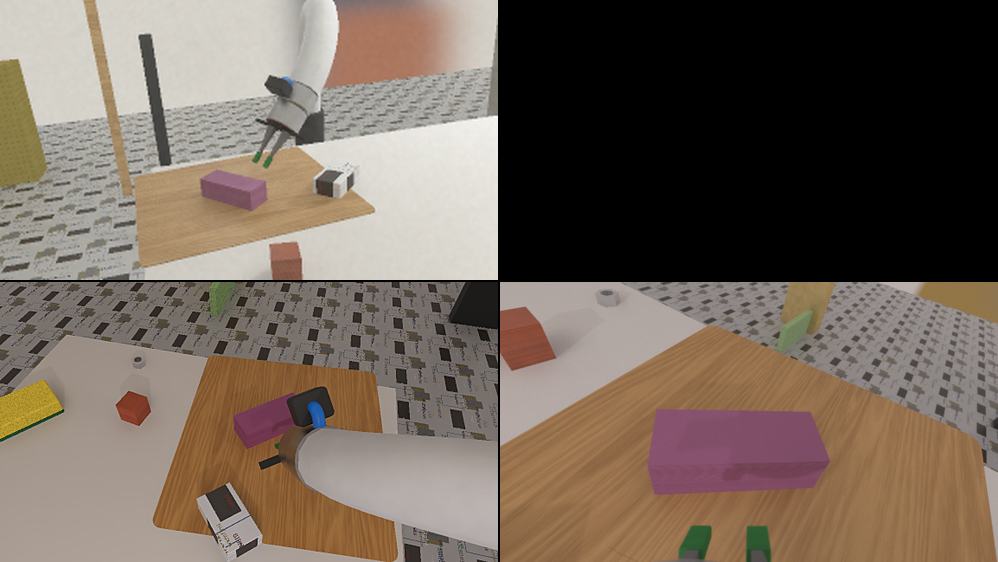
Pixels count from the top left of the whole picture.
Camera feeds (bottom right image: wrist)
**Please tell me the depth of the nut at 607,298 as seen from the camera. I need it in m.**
It's 0.348 m away.

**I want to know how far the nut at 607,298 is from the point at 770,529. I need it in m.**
Somewhere around 0.360 m.

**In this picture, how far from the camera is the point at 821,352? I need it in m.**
2.185 m.

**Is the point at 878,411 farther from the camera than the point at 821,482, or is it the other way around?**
Probably the point at 878,411.

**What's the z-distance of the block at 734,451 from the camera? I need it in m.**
About 0.173 m from the camera.

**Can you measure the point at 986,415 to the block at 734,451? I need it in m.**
~2.476 m

